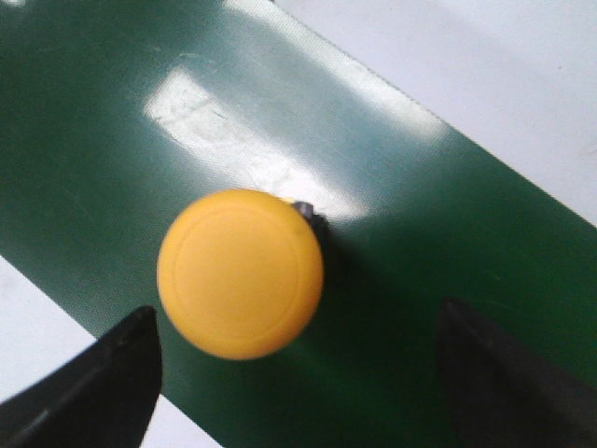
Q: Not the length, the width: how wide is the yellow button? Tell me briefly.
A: Around 40 mm across.
